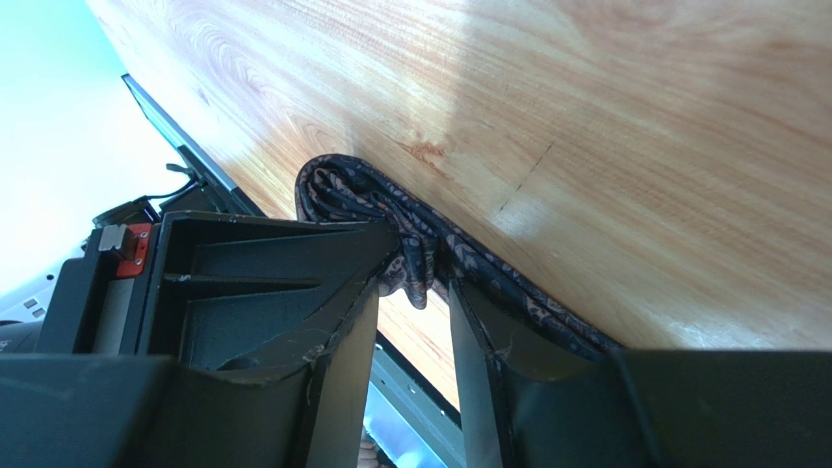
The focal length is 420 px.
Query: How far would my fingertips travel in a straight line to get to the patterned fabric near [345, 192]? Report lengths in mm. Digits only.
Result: 44
